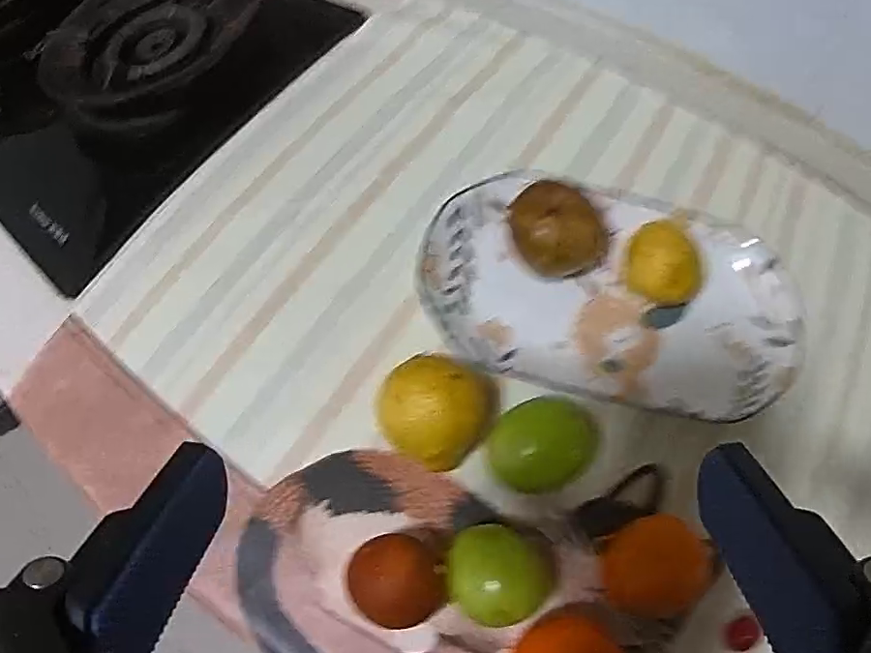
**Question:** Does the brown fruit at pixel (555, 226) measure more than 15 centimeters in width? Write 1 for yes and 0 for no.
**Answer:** 0

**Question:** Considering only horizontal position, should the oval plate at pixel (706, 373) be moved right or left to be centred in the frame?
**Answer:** left

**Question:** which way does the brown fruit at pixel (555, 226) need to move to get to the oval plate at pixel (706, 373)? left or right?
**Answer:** right

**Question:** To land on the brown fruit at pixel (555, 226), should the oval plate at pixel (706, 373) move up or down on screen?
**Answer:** up

